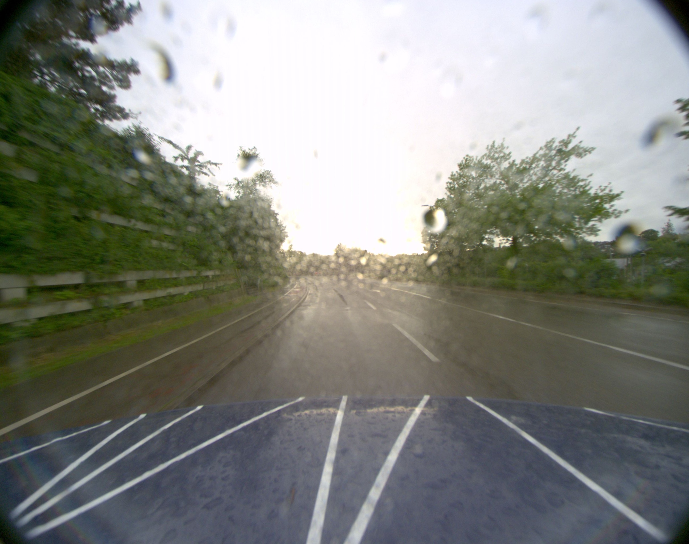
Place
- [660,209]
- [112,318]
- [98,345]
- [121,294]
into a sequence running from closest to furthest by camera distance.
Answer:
1. [98,345]
2. [112,318]
3. [121,294]
4. [660,209]

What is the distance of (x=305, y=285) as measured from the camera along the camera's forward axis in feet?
90.3

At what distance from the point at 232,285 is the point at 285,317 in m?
6.97

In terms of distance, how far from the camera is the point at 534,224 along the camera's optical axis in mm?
14337

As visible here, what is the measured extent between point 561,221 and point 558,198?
145 centimetres

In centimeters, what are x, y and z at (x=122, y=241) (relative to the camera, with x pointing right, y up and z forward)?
(-654, 97, 709)

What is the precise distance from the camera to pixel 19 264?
4498 mm

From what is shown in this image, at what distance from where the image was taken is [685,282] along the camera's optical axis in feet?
23.9

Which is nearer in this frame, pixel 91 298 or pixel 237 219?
pixel 91 298

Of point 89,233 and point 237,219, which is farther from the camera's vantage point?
point 237,219

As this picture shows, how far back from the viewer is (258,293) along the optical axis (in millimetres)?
18714

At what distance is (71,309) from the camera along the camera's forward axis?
16.8 feet

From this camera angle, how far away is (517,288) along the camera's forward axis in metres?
13.0

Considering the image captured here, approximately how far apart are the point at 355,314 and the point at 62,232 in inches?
303

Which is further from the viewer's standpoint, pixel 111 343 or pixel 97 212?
pixel 97 212

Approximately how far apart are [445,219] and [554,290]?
485 inches

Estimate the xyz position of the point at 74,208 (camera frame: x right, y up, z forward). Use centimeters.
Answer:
(-655, 159, 584)

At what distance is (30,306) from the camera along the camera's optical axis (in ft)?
14.8

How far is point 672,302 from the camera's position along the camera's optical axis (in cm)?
715

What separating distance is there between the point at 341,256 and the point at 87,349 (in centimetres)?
6325

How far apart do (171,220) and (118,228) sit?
2605mm

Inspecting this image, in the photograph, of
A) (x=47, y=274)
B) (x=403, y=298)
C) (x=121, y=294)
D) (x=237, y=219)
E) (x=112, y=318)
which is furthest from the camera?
(x=237, y=219)

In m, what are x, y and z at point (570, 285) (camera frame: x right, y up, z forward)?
(9.83, -0.46, 10.58)
